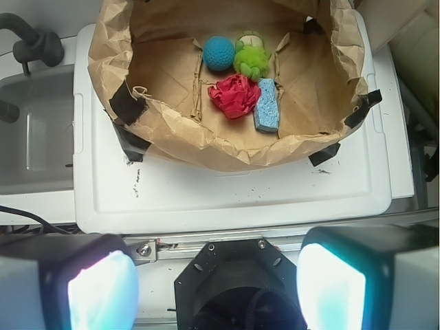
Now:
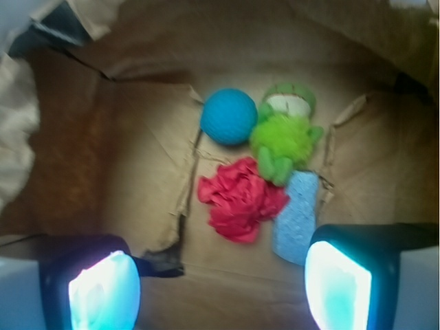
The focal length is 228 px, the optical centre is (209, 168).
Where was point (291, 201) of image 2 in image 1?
[262, 93]
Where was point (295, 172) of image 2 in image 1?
[261, 79]
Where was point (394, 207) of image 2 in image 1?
[316, 92]
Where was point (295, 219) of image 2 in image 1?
[266, 103]
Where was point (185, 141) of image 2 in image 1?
[191, 74]
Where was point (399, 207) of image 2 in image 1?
[318, 91]
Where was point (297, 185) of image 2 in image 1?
[263, 85]
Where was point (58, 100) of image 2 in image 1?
hidden
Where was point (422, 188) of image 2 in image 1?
[328, 78]
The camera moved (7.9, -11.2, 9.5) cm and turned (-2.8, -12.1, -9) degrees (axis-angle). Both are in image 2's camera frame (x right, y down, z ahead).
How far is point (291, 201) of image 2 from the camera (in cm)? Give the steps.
Same point in image 1: (262, 93)
Lens distortion: small
Corrected for the turn = (262, 93) rotated by (2.8, 12.1, 9) degrees = (331, 88)
Disparity in y = 88 - 201 = -113 px
Pixels from centre = 88 - 168 = -80 px
Depth = (focal length * move down - pixels from centre * move ahead) / disparity = (228 * (-11.2) - (-80) * 9.5) / (-113) = (-2553.6 - (-760)) / (-113) = -1793.6 / (-113) = 15.9 cm
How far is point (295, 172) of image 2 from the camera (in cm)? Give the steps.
Same point in image 1: (261, 79)
Lens distortion: small
Corrected for the turn = (261, 79) rotated by (2.8, 12.1, 9) degrees = (333, 72)
Disparity in y = 72 - 172 = -100 px
Pixels from centre = 72 - 168 = -96 px
Depth = (focal length * move down - pixels from centre * move ahead) / disparity = (228 * (-11.2) - (-96) * 9.5) / (-100) = (-2553.6 - (-912)) / (-100) = -1641.6 / (-100) = 16.4 cm
